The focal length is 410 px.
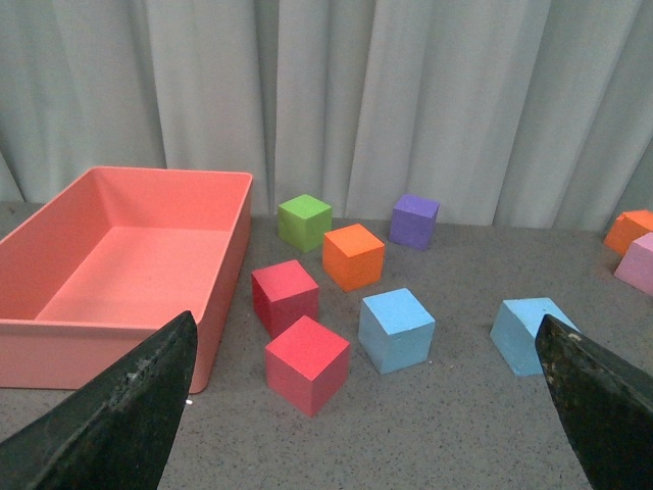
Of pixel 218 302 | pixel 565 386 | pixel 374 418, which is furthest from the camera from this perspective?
pixel 218 302

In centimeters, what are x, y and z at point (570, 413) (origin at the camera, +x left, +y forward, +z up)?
(-5.2, 8.6, -3.5)

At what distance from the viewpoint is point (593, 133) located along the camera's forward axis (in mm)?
649

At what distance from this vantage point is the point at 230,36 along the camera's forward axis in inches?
22.16

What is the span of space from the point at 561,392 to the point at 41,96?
30.57 inches

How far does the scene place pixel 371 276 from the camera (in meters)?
0.563

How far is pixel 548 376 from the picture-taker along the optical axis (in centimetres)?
9.4

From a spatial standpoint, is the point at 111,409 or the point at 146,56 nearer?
the point at 111,409

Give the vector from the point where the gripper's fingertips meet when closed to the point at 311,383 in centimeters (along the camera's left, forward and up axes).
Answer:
(2.1, 25.5, -9.5)

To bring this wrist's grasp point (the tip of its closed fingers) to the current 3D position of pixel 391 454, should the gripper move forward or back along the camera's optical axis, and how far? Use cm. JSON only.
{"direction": "forward", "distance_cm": 25.7}

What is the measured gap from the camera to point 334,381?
0.396 m

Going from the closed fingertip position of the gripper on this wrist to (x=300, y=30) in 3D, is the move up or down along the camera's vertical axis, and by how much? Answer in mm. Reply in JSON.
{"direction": "up", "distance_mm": 318}

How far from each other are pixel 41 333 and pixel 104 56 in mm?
426

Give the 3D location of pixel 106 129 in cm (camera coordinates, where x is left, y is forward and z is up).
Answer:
(34.1, 62.8, 18.9)

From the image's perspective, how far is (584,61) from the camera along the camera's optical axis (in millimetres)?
578

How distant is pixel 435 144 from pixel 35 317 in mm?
605

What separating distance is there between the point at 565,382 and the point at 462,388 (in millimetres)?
368

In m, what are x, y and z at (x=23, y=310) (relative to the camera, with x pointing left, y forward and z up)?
(0.342, 0.457, -0.068)

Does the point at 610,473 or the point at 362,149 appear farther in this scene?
the point at 362,149

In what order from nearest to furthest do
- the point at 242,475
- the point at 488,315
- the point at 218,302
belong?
the point at 242,475, the point at 218,302, the point at 488,315

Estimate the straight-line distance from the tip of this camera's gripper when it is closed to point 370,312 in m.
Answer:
0.336

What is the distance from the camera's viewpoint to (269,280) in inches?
18.50

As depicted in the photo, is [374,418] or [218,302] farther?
[218,302]

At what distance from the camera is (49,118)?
64.1 cm

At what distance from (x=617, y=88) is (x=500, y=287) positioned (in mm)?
362

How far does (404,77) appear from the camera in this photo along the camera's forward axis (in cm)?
58.3

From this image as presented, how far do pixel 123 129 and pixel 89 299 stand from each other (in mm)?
283
